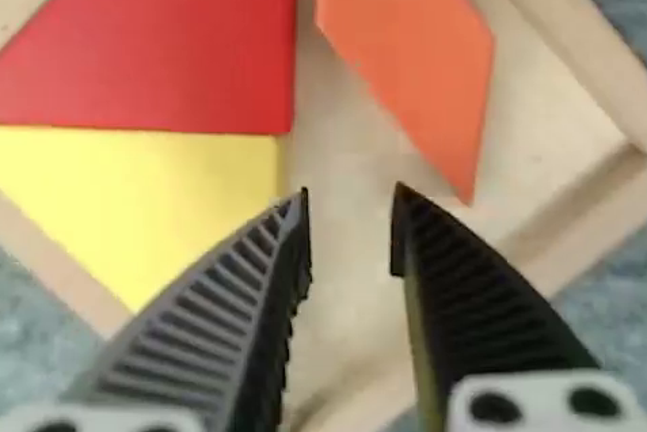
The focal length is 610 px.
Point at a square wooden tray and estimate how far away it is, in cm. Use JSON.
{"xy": [628, 163], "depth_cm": 13.3}
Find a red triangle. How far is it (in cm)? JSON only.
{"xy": [175, 8], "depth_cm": 12.2}
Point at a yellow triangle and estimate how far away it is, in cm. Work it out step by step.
Location: (121, 201)
Opposite edges: (107, 289), (113, 131)
Size in the image = √((113 − 107)² + (289 − 131)²) = 158 px
Actual size ≈ 3.5 cm
Depth = focal length × actual size ÷ size in the image = 610 × 3.5 ÷ 158 = 13.5 cm
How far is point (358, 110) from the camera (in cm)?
13.2
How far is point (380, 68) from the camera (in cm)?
12.1
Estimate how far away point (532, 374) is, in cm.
8.0
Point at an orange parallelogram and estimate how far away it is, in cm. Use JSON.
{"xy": [404, 30], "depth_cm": 12.2}
